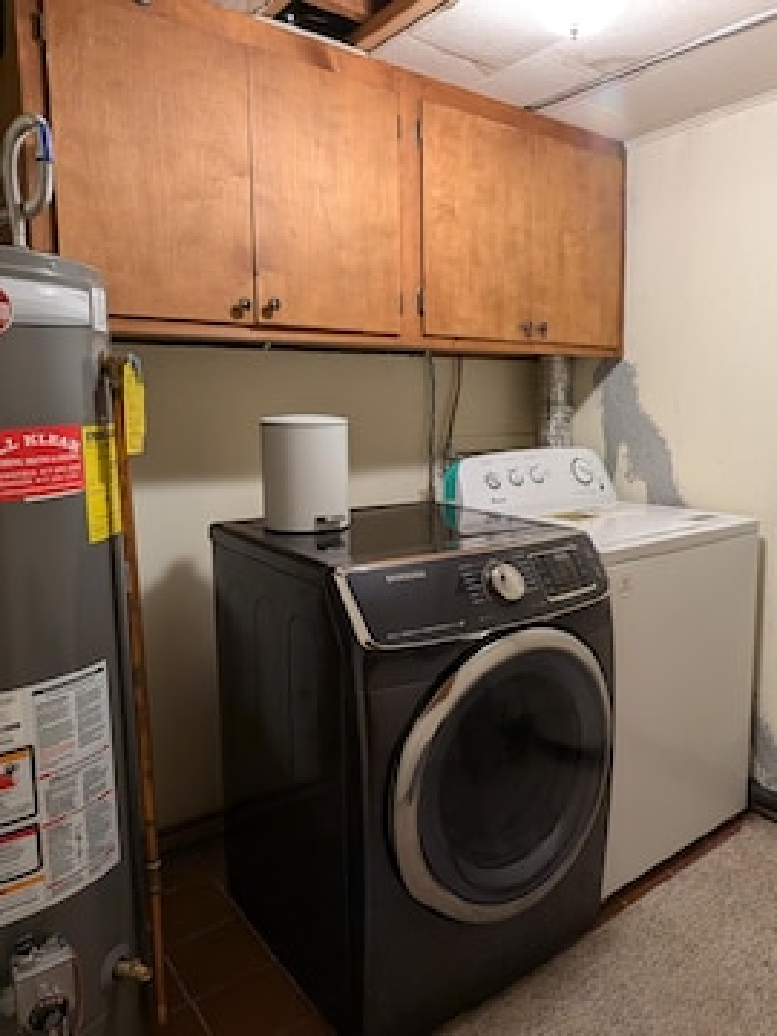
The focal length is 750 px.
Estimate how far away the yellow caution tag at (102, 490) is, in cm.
114.3
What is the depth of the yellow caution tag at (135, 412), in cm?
119.2
